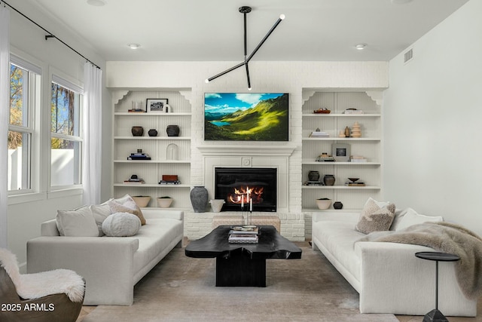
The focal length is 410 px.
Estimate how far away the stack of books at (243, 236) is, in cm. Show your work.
Endpoints: (228, 235), (258, 235)
True span ≈ 30.4 cm
Apparent span = 258 - 228 = 30 px
Distance = focal length * true span / apparent span = 410 * 30.4 / 30 = 415.5 cm
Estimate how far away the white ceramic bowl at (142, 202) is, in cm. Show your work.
Endpoints: (132, 198), (151, 198)
True span ≈ 32.8 cm
Apparent span = 151 - 132 = 19 px
Distance = focal length * true span / apparent span = 410 * 32.8 / 19 = 707.8 cm
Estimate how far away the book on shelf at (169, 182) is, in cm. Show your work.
Endpoints: (158, 182), (181, 182)
True span ≈ 39.1 cm
Apparent span = 181 - 158 = 23 px
Distance = focal length * true span / apparent span = 410 * 39.1 / 23 = 697.0 cm
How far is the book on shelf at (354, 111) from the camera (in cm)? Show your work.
Endpoints: (344, 111), (363, 111)
True span ≈ 33.2 cm
Apparent span = 363 - 344 = 19 px
Distance = focal length * true span / apparent span = 410 * 33.2 / 19 = 716.4 cm
